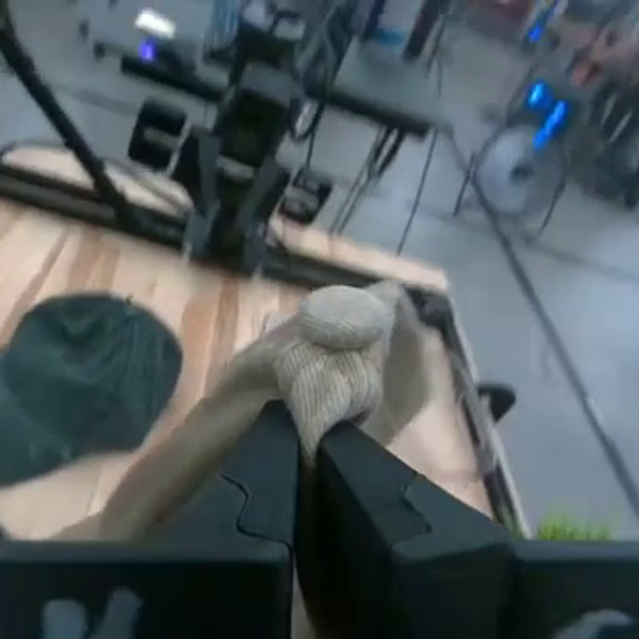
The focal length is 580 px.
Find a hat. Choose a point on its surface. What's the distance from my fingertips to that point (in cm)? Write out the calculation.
Where the fingertips would meet: at (298, 420), depth ~ 10.9 cm
Hat: at (54, 400), depth ~ 52.2 cm
Ahead = object depth - fingertip depth = 52.2 - 10.9 = 41.3 cm
Right of the fingertips ~ -18.2 cm
Down from the fingertips ~ 5.2 cm
Distance = sqrt(ahead**2 + right**2 + down**2) = sqrt(41.3**2 + (-18.2)**2 + 5.2**2) = 45.4 cm
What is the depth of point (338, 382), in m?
0.102
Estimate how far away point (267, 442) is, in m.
0.085
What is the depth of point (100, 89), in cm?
303.2
